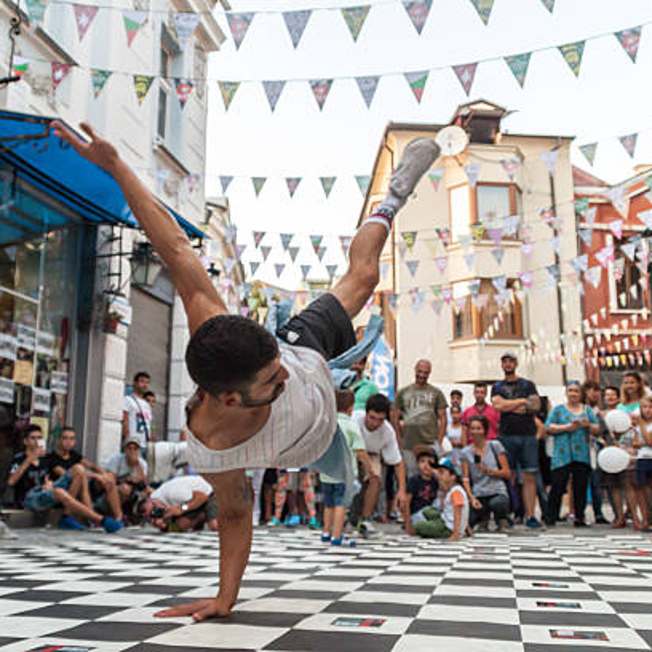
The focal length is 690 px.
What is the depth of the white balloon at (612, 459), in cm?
652.3
